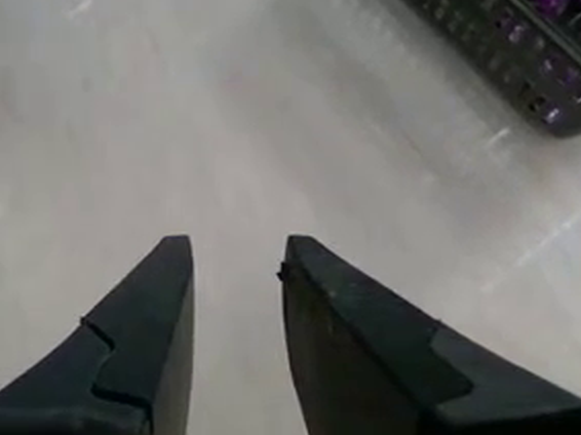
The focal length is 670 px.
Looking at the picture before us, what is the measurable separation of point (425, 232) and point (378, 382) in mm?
174

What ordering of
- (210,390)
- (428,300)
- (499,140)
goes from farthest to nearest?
(499,140) → (428,300) → (210,390)

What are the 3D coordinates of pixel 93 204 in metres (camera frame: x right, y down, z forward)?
(-0.069, -0.005, 0.226)

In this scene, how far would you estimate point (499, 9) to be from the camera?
22.4 cm

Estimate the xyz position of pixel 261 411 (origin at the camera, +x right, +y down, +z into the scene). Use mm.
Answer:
(-10, 60, 216)

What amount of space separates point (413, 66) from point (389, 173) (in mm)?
46

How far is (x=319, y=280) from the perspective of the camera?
9.1cm

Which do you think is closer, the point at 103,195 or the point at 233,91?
the point at 103,195

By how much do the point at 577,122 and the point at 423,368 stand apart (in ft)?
0.63

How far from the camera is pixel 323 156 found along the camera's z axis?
0.806ft

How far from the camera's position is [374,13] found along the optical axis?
0.27m

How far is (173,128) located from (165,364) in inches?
7.14

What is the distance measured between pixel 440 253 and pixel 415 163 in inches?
1.33

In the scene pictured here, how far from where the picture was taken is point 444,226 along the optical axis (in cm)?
24.5

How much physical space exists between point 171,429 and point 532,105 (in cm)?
21.2

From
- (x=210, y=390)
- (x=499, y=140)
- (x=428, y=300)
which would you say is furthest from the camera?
(x=499, y=140)

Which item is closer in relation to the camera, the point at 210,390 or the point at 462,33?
the point at 210,390

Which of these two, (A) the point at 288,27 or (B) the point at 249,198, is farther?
(A) the point at 288,27

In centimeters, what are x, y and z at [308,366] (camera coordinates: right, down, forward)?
(0.2, 2.0, 9.4)

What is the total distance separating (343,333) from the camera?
8.2cm

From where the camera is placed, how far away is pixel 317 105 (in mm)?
251

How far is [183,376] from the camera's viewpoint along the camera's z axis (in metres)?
0.08

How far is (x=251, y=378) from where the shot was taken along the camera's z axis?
8.60 inches
